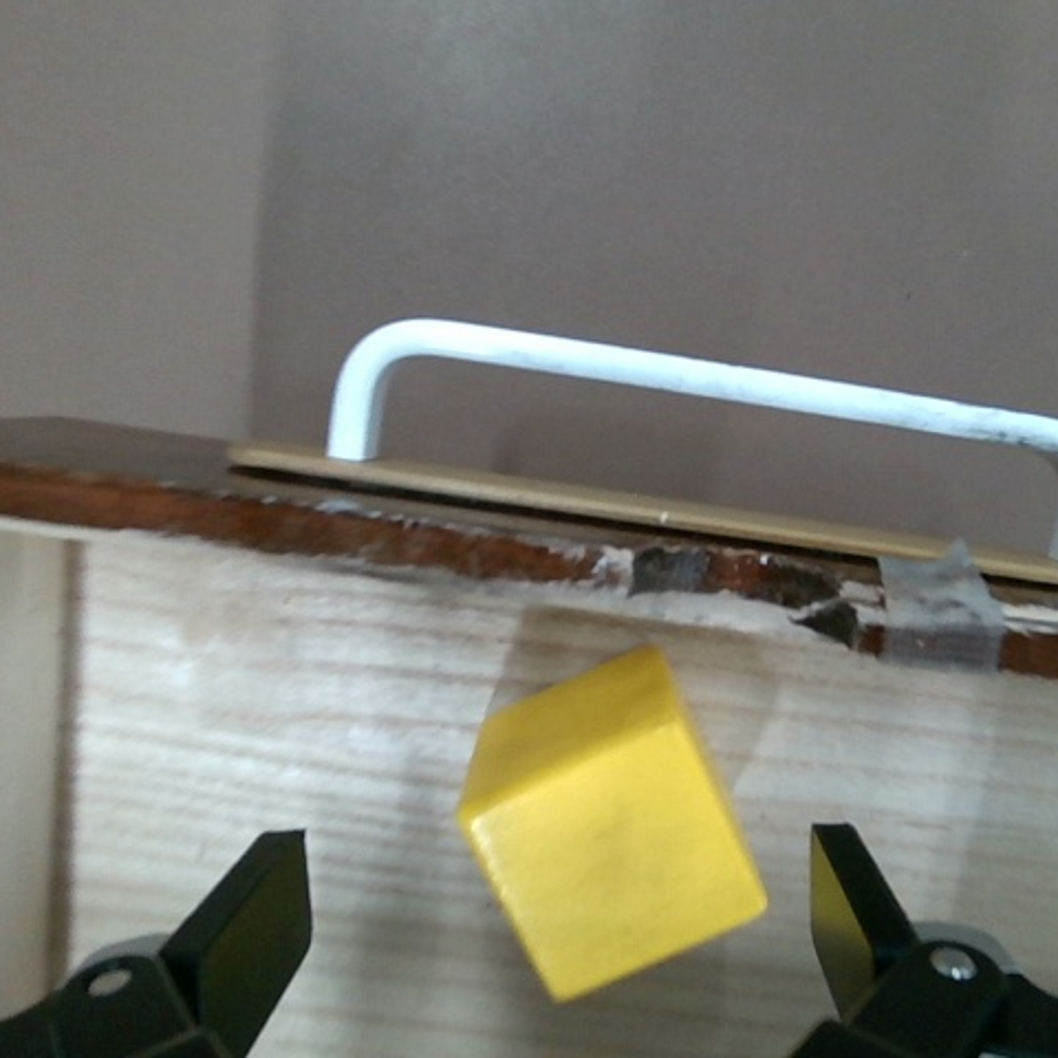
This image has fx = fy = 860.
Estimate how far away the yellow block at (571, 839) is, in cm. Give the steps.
Actual size: about 5.0 cm
Edges: (485, 878), (716, 774)
Size in the image = sqrt((716 - 485)^2 + (878 - 774)^2) = 253 px
Distance from the camera = focal length * actual size / size in the image = 860 * 5.0 / 253 = 17.0 cm
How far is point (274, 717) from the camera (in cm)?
21.1
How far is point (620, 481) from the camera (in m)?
0.322
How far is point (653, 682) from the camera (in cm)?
18.3
